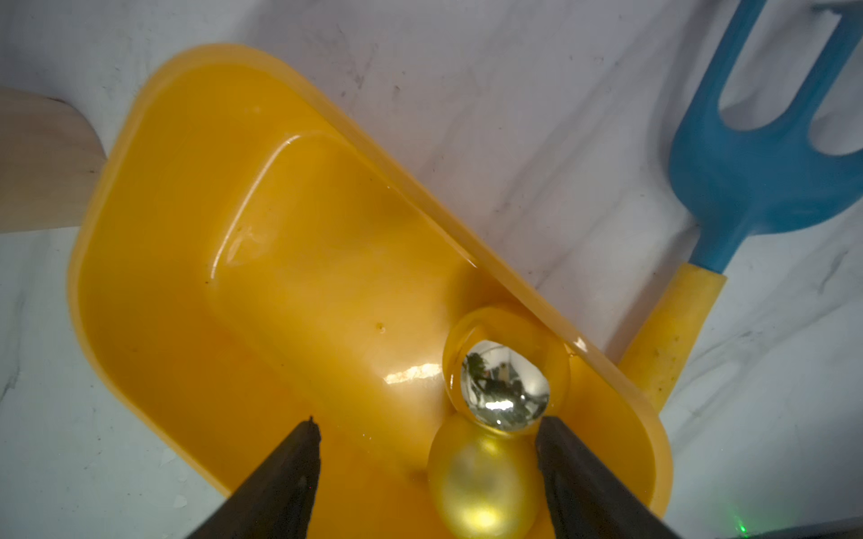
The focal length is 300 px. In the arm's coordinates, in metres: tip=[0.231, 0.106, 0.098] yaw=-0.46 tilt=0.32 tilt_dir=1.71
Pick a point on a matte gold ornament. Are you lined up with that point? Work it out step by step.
Matte gold ornament: at (482, 481)
Spot straight below the gripper: (445, 365)
Error right in the picture ≈ 0.018 m
Error up in the picture ≈ -0.041 m
Picture right, in the arm's axes = (cos(yaw), sin(yaw)) = (cos(-0.46), sin(-0.46)) = (0.896, -0.444)
Picture up, in the arm's axes = (-sin(yaw), cos(yaw)) = (0.444, 0.896)
Move = error right × picture right + error up × picture up = 0.018 × (0.896, -0.444) + (-0.041) × (0.444, 0.896) = (-0.002, -0.045) m
Target = tip + move = (0.231, 0.106) + (-0.002, -0.045) = (0.229, 0.061) m
Length of the move = √((-0.002)² + (-0.045)²) = 0.045 m
Lined up (within 0.02 m)? 0.045 ≥ 0.02, so no
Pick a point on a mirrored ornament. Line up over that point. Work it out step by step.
Mirrored ornament: at (506, 385)
Spot straight below the gripper: (445, 365)
Error right in the picture ≈ 0.026 m
Error up in the picture ≈ -0.001 m
Picture right, in the arm's axes = (cos(yaw), sin(yaw)) = (cos(-0.46), sin(-0.46)) = (0.896, -0.444)
Picture up, in the arm's axes = (-sin(yaw), cos(yaw)) = (0.444, 0.896)
Move = error right × picture right + error up × picture up = 0.026 × (0.896, -0.444) + (-0.001) × (0.444, 0.896) = (0.023, -0.012) m
Target = tip + move = (0.231, 0.106) + (0.023, -0.012) = (0.254, 0.094) m
Length of the move = √(0.023² + (-0.012)²) = 0.026 m
Already lined up (within 0.02 m)? 0.026 ≥ 0.02, so no
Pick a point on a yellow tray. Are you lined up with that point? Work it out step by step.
Yellow tray: at (234, 279)
Spot straight below the gripper: (445, 365)
Error right in the picture ≈ -0.140 m
Error up in the picture ≈ 0.021 m
Picture right, in the arm's axes = (cos(yaw), sin(yaw)) = (cos(-0.46), sin(-0.46)) = (0.896, -0.444)
Picture up, in the arm's axes = (-sin(yaw), cos(yaw)) = (0.444, 0.896)
Move = error right × picture right + error up × picture up = -0.140 × (0.896, -0.444) + 0.021 × (0.444, 0.896) = (-0.116, 0.081) m
Target = tip + move = (0.231, 0.106) + (-0.116, 0.081) = (0.115, 0.187) m
Length of the move = √((-0.116)² + 0.081²) = 0.141 m
Lined up (within 0.02 m)? 0.141 ≥ 0.02, so no
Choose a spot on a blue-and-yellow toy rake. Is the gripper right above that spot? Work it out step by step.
Blue-and-yellow toy rake: at (747, 187)
Spot straight below the gripper: (445, 365)
Error right in the picture ≈ 0.118 m
Error up in the picture ≈ 0.074 m
Picture right, in the arm's axes = (cos(yaw), sin(yaw)) = (cos(-0.46), sin(-0.46)) = (0.896, -0.444)
Picture up, in the arm's axes = (-sin(yaw), cos(yaw)) = (0.444, 0.896)
Move = error right × picture right + error up × picture up = 0.118 × (0.896, -0.444) + 0.074 × (0.444, 0.896) = (0.139, 0.014) m
Target = tip + move = (0.231, 0.106) + (0.139, 0.014) = (0.370, 0.120) m
Length of the move = √(0.139² + 0.014²) = 0.140 m
Lined up (within 0.02 m)? 0.140 ≥ 0.02, so no
